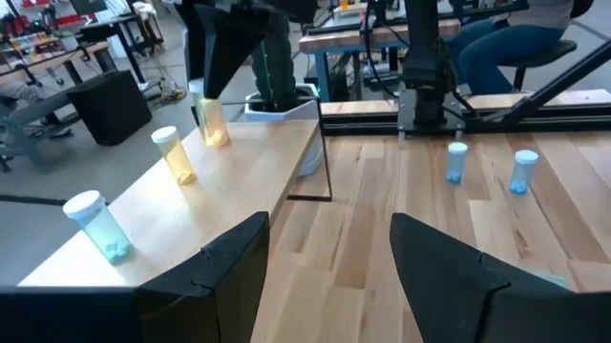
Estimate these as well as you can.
Before grasping the capped yellow bottle at (x=211, y=121), should you move the gripper right? Write 1 for yes and 0 for no. -> 0
How deep is the capped yellow bottle at (x=211, y=121) relative to the fingertips, in the gripper's pointing direction? -> Around 29.6 cm to go.
